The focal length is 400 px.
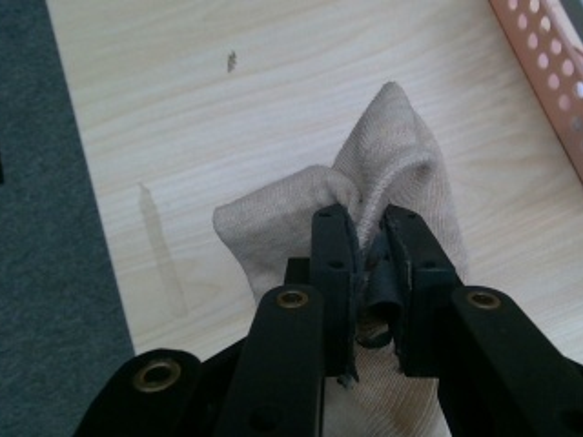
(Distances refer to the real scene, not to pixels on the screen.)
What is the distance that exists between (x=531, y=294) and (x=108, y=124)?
29.5 centimetres

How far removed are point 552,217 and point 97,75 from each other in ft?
1.048

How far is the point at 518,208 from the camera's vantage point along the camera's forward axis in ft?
0.786

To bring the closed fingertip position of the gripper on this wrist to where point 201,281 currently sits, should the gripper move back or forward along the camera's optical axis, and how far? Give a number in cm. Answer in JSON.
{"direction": "forward", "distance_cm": 13.9}

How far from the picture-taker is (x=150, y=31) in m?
0.288

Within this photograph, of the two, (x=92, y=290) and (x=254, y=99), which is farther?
(x=92, y=290)

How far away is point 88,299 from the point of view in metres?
0.928

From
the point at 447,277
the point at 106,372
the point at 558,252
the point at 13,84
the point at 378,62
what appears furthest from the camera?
the point at 13,84

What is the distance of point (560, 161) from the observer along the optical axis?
0.242 meters

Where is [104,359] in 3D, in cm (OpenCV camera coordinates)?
(-40.4, 30.8, 90.2)

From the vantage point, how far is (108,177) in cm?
27.0

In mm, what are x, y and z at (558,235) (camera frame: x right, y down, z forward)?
(169, 11, 234)

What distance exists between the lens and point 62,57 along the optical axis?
0.292 metres

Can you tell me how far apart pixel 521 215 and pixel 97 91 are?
0.295 m

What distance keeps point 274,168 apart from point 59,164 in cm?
92.0

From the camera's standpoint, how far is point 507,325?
62 mm

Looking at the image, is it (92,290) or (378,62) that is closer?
(378,62)

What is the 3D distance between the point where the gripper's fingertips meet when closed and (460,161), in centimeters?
17.0

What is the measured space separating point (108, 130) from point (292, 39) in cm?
13.9

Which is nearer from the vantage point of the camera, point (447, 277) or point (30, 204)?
point (447, 277)

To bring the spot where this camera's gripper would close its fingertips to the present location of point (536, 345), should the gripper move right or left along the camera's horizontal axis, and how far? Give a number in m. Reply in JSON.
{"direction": "right", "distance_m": 0.017}

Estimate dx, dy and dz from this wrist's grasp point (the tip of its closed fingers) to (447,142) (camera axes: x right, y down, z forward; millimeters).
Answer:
(82, -57, 140)

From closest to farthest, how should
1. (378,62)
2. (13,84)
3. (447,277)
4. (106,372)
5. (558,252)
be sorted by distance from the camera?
(447,277)
(558,252)
(378,62)
(106,372)
(13,84)

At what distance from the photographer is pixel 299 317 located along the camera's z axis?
0.068 metres

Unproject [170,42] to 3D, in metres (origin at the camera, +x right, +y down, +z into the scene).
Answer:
(-0.084, -0.123, 0.285)

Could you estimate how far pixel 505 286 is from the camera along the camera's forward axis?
232 mm

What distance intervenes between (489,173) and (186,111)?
8.04 inches
